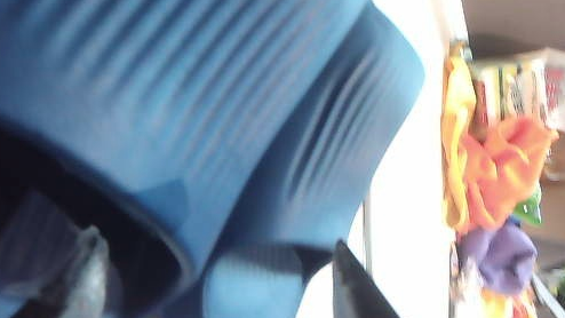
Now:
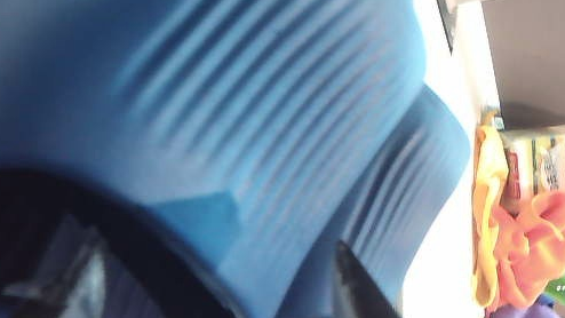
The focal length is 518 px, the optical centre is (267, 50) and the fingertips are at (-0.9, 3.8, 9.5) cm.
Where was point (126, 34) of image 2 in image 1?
out of view
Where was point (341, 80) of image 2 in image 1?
out of view
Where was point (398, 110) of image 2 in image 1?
[340, 27]
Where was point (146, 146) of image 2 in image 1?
[43, 70]
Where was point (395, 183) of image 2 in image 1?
[345, 108]
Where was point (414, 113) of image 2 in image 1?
[364, 34]
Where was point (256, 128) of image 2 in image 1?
[175, 49]
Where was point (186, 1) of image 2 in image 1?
out of view
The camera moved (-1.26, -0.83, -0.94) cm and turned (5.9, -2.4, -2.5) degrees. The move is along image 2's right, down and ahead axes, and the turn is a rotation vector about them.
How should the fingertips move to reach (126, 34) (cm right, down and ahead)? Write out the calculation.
Same point in image 1: out of view, so can't triangulate
Depth by eye ≈ 10.6 cm
Right of the camera = (x − centre x) × depth / focal length = (126 − 267) × 10.6 / 518 = -2.9 cm
Down from the camera = (y − centre y) × depth / focal length = (34 − 50) × 10.6 / 518 = -0.3 cm
Offset = (right, down, depth) − fingertips = (-2.9, -0.3, 10.6) − (-0.9, 3.8, 9.5) = (-2.0, -4.1, 1.1) cm
Between the fingers? no
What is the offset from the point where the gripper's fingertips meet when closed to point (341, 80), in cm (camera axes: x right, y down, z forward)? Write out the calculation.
Same point in image 1: out of view, so can't triangulate
Depth by eye ≈ 13.5 cm
Right of the camera = (x − centre x) × depth / focal length = (341 − 267) × 13.5 / 518 = 1.9 cm
Down from the camera = (y − centre y) × depth / focal length = (80 − 50) × 13.5 / 518 = 0.8 cm
Offset = (right, down, depth) − fingertips = (1.9, 0.8, 13.5) − (-0.9, 3.8, 9.5) = (2.8, -3.0, 4.0) cm
Between the fingers? no
